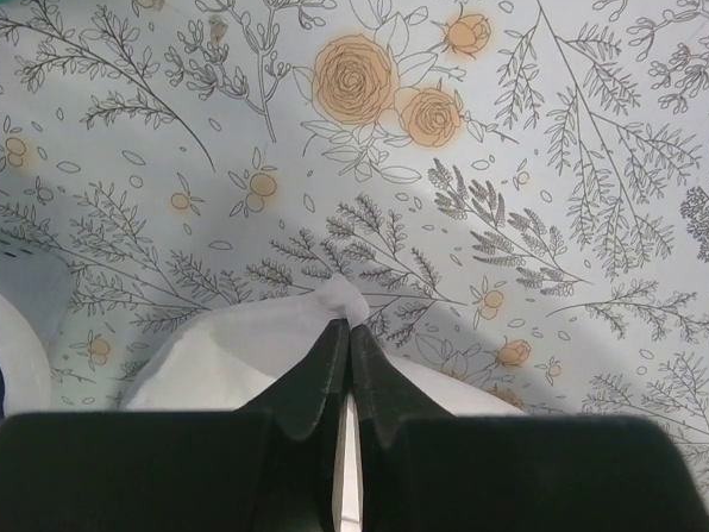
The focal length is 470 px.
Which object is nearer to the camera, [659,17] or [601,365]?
[659,17]

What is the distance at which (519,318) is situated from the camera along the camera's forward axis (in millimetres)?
264

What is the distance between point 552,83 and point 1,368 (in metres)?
0.25

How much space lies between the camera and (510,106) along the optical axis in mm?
226

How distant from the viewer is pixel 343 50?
214mm

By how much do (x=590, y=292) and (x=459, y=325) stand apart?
0.08 m

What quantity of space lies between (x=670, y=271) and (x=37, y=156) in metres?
0.34

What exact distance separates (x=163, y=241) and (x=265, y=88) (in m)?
0.09

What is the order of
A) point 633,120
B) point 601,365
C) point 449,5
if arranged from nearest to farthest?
1. point 449,5
2. point 633,120
3. point 601,365

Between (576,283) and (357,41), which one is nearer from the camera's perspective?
(357,41)

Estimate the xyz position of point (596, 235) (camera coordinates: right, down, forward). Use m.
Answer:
(0.130, -0.017, 0.250)

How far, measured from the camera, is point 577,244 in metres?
0.25

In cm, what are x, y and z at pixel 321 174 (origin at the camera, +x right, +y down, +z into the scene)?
(-1.6, -4.5, 23.2)

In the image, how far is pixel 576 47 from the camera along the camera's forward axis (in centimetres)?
21.8

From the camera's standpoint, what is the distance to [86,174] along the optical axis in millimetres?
225

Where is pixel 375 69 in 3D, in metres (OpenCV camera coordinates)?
(0.010, -0.091, 0.217)

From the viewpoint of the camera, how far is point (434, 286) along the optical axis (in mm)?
255

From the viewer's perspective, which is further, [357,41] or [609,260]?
[609,260]

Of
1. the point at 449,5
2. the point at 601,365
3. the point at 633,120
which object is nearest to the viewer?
the point at 449,5

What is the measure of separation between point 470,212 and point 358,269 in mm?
65

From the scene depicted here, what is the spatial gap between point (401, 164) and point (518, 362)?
136 millimetres

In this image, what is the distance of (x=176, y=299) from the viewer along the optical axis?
0.25m

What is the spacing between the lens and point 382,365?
103 mm
